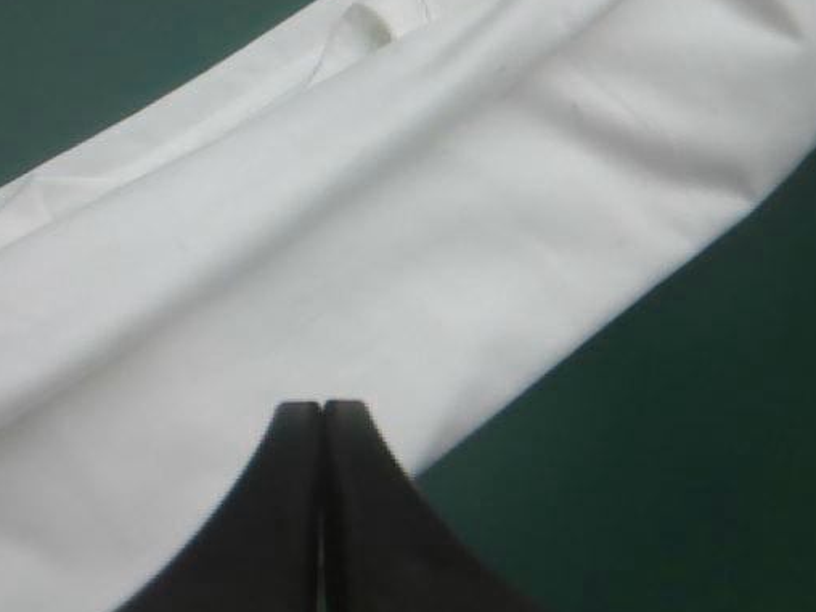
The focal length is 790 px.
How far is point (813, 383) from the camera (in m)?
0.34
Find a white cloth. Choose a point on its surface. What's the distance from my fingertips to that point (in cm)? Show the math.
Where the fingertips would meet: pixel (329, 456), depth ≈ 12.0 cm
White cloth: pixel (392, 208), depth ≈ 29.0 cm
Ahead = object depth - fingertip depth = 29.0 - 12.0 = 17.0 cm
Right of the fingertips ≈ 2.5 cm
Down from the fingertips ≈ -4.6 cm
Distance = √(ahead² + right² + down²) = √(17.0² + 2.5² + (-4.6)²) = 17.8 cm
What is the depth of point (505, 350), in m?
0.29
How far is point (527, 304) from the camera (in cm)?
29.9
